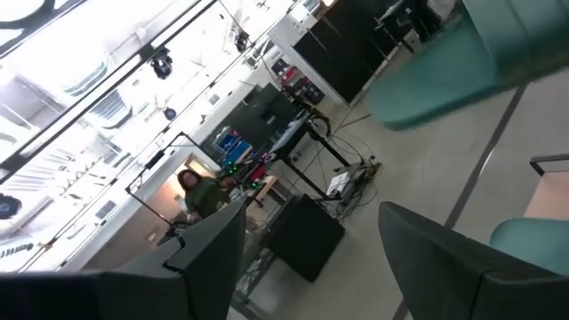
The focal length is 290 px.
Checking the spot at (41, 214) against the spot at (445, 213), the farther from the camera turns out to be the spot at (41, 214).
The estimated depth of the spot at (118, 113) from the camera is 11.3 ft.
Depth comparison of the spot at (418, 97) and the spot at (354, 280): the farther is the spot at (354, 280).
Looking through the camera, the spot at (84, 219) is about 12.3 ft away.
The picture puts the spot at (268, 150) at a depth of 10.3 ft.
